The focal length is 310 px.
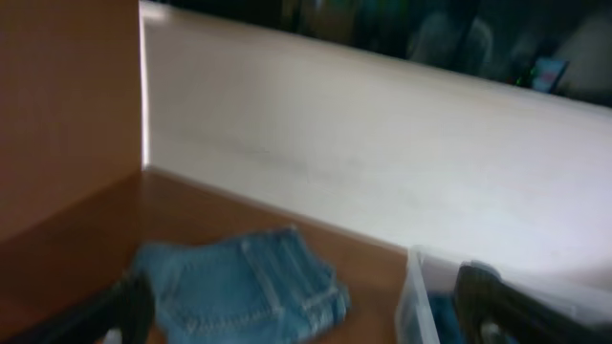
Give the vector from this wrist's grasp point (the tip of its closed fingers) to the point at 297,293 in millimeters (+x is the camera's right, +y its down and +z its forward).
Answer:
(-14, 152, 379)

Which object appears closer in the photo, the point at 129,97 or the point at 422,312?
the point at 422,312

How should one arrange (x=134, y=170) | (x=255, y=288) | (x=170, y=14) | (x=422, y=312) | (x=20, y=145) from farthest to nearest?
(x=134, y=170) > (x=170, y=14) > (x=20, y=145) > (x=255, y=288) > (x=422, y=312)

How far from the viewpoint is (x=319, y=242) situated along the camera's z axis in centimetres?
68.6

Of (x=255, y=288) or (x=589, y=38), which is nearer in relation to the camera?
(x=255, y=288)

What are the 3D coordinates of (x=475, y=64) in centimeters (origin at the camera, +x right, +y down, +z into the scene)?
(32.7, -21.0, 59.8)

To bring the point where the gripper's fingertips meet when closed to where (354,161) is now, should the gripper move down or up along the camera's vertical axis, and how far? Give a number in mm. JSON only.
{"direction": "up", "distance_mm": 59}

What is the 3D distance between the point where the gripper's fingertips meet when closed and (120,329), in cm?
5.0

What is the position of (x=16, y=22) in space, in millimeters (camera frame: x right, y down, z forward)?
(-425, -220, 451)

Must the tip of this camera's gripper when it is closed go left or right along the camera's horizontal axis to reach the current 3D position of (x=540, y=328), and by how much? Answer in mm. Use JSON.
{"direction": "right", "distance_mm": 48}

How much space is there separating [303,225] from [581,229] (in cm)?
56.5

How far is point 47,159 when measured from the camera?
55.1 centimetres

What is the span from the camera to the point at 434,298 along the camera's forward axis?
1.565 ft

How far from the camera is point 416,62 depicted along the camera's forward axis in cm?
62.5

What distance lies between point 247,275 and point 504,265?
56.4 centimetres

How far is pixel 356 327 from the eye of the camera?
1.647 ft

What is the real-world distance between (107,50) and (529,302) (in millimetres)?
757

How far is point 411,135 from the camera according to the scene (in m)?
0.624

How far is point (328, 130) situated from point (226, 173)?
0.937 ft

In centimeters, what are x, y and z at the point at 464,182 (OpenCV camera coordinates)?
(32.0, 1.9, 63.1)

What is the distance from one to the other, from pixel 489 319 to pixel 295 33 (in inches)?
26.88

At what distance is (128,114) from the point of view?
0.716m

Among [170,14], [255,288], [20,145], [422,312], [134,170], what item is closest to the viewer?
[422,312]

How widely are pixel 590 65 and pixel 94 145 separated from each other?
96.8cm

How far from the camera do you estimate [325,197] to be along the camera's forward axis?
2.387 ft

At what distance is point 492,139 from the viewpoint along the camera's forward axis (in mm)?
588

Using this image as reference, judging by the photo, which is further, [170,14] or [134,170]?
[134,170]
